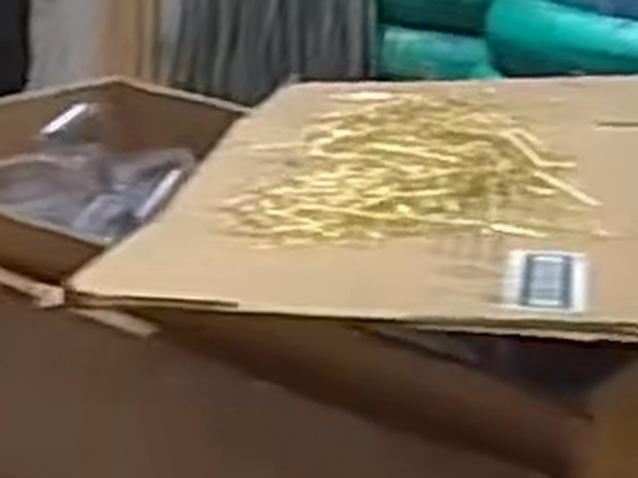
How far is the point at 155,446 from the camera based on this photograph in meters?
0.848

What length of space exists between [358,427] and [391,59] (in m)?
1.056

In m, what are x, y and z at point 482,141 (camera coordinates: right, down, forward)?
(0.106, -0.063, 0.873)

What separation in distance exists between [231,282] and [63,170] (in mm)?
484

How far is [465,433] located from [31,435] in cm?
32.2

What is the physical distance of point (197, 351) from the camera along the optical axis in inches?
31.47

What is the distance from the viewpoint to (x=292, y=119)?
101.0 cm

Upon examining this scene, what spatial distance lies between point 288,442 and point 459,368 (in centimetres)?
13.5

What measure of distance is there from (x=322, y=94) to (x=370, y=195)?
293 mm

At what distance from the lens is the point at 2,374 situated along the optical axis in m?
0.886

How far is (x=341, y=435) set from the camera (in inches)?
30.03

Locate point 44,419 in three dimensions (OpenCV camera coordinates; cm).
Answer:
(-17.2, 11.3, 88.5)

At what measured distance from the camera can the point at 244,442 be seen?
2.658 feet

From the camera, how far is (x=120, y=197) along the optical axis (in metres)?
1.111

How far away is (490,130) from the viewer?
0.896 metres

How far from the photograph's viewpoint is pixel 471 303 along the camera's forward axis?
63.4 centimetres

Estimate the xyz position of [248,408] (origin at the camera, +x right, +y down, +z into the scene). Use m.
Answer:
(-0.040, 0.097, 0.797)
